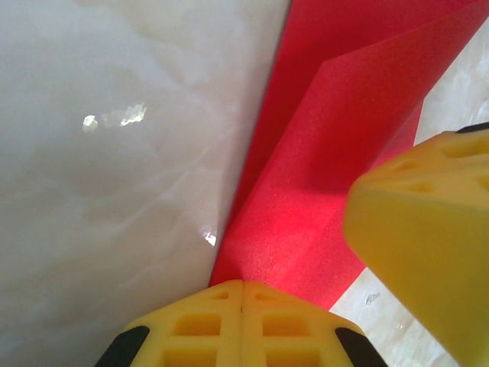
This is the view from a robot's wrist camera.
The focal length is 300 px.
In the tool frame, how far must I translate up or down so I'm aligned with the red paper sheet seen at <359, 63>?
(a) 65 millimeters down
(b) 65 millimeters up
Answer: b
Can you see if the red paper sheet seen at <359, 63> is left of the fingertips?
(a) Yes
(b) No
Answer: b
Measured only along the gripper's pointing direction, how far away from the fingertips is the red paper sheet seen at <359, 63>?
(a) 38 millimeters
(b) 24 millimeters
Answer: a
